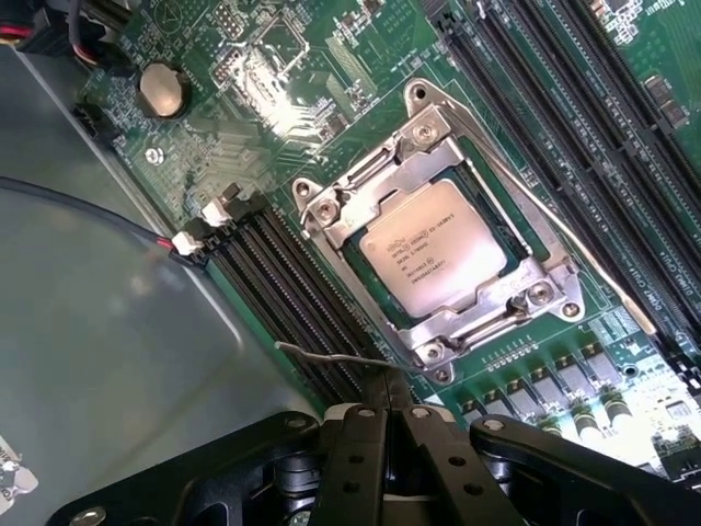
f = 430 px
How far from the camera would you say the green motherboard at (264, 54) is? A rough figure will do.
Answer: I'd estimate 0.16 meters.
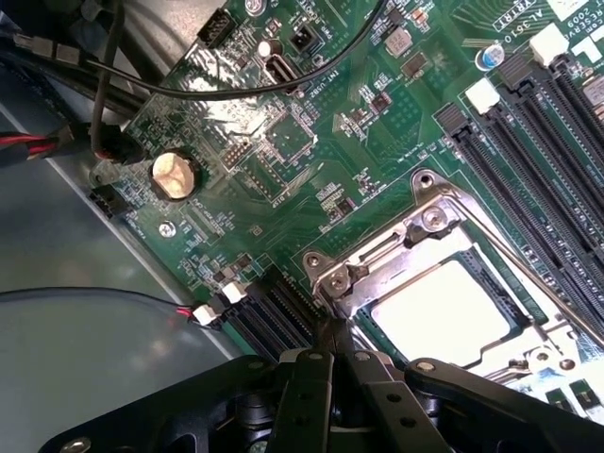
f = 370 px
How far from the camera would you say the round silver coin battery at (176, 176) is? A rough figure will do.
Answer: I'd estimate 0.16 meters.
